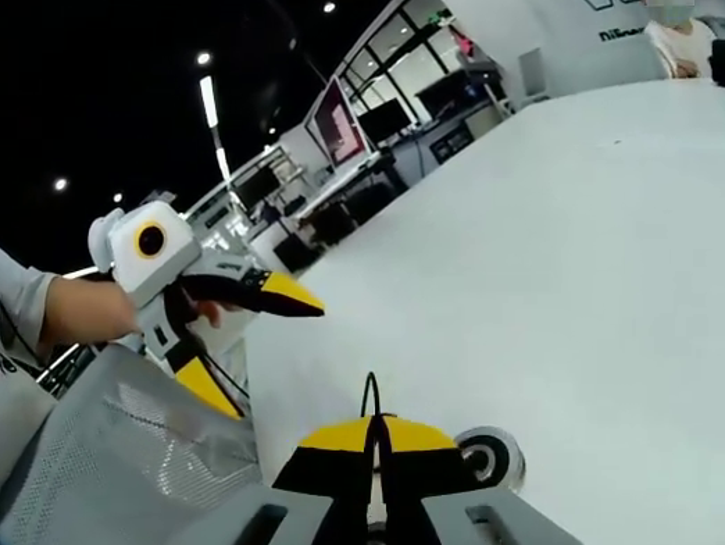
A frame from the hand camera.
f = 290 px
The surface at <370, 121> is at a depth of 201.5 cm.
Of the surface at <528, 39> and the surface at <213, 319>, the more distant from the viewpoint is the surface at <528, 39>.
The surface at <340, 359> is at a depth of 27.8 cm.
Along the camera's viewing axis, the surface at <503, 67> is 150.1 cm out.
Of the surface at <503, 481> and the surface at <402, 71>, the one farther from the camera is the surface at <402, 71>.
